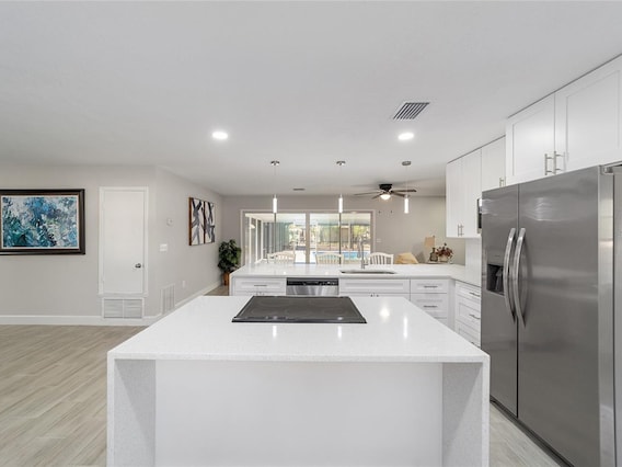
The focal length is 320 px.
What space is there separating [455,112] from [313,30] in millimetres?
1547

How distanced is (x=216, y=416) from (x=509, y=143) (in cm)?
293

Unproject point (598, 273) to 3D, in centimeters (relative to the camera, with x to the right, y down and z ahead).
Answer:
(144, 20, 162)

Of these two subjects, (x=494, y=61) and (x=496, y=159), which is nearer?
(x=494, y=61)

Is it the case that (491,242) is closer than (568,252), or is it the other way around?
(568,252)

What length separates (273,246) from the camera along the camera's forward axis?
879 cm

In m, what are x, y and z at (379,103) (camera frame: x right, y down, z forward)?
(0.51, -0.97, 2.39)

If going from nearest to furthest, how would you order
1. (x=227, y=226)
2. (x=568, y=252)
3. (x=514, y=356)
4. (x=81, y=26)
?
(x=81, y=26)
(x=568, y=252)
(x=514, y=356)
(x=227, y=226)

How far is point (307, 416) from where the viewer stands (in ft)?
5.25

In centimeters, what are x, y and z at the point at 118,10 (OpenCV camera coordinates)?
(-84, -97, 138)

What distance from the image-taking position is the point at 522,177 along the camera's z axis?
8.26ft

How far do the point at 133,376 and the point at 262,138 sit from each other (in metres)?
2.48

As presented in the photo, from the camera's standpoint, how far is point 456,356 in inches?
47.7

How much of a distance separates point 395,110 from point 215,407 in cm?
235

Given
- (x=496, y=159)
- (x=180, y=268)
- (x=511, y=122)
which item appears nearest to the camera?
(x=511, y=122)

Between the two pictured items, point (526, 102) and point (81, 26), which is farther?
point (526, 102)

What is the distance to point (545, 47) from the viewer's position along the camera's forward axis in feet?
5.51

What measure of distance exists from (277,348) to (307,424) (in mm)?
611

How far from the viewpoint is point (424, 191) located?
7.39 metres

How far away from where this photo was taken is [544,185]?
1973 mm

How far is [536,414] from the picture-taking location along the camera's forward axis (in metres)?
2.02

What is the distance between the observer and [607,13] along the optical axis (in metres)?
1.43

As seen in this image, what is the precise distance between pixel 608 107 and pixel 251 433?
8.54 ft
